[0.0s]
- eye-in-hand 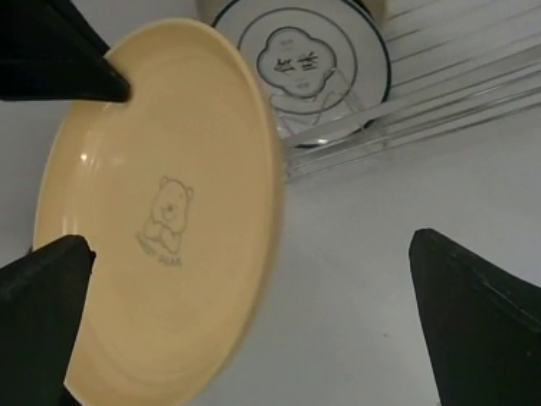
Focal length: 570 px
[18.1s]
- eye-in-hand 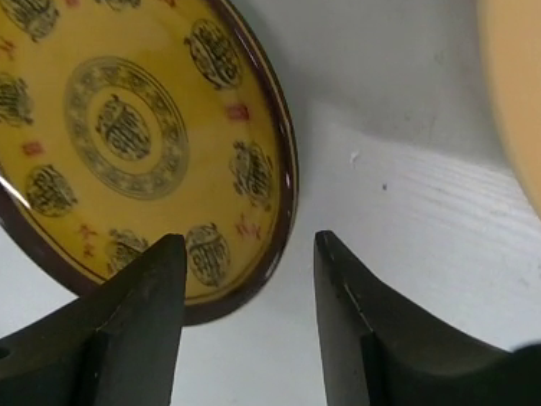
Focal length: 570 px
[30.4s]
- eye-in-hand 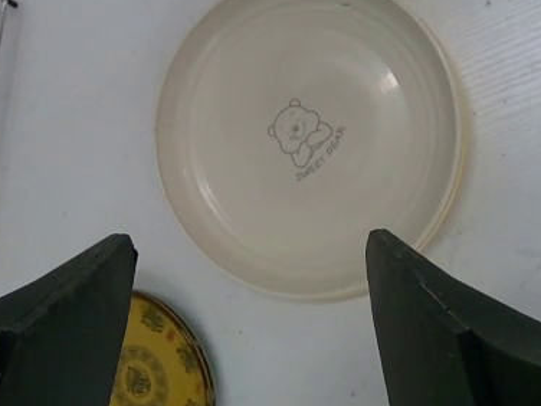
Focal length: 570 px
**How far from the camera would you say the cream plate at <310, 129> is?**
~36.0 cm

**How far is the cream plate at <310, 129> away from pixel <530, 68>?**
~13.2 cm

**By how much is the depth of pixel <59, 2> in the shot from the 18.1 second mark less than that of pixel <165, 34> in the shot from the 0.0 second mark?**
10.4 cm

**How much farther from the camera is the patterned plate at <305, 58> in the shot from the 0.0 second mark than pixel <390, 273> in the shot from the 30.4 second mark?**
41.3 cm

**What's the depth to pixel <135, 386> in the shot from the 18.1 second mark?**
~9.4 cm

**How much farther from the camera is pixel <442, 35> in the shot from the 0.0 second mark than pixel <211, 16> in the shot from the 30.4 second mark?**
19.9 cm

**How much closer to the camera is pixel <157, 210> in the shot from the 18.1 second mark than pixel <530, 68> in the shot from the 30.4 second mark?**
9.9 cm

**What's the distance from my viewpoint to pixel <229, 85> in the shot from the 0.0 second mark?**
~27.1 cm

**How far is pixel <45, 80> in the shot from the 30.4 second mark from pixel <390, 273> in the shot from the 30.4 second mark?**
~43.0 cm

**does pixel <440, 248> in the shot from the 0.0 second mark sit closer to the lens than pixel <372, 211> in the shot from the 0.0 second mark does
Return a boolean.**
True

